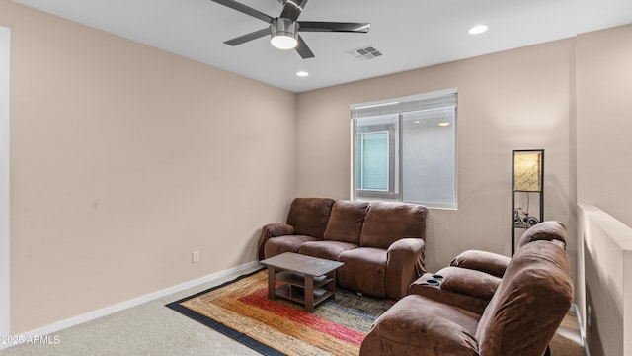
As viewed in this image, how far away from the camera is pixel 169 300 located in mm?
3174

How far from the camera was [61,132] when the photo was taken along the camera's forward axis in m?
2.60

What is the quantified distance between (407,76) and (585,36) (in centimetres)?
176

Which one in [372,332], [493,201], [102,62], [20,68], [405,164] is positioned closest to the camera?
[372,332]

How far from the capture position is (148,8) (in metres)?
2.44

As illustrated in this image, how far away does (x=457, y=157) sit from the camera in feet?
11.9

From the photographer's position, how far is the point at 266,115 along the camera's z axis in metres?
4.57

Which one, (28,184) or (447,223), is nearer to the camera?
(28,184)

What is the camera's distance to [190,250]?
3559 mm

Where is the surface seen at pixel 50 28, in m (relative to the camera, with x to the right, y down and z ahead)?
(-2.26, -1.28, 2.53)

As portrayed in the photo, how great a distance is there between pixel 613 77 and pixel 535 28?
83 centimetres

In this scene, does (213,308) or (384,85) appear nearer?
(213,308)

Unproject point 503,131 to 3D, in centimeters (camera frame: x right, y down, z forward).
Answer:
(209, -52, 332)

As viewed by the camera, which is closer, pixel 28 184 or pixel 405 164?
pixel 28 184

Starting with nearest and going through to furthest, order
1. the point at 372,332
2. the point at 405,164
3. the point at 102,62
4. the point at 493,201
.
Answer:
the point at 372,332
the point at 102,62
the point at 493,201
the point at 405,164

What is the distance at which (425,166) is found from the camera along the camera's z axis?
3951 mm

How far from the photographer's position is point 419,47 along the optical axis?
3.21 meters

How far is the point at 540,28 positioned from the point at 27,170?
4638 mm

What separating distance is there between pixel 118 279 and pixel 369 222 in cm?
287

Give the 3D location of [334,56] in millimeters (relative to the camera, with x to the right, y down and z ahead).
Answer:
(214, -1417, 3473)

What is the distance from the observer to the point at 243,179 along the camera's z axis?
4219 millimetres

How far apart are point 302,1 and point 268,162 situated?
2.84 metres

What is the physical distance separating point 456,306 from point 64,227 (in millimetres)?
3290
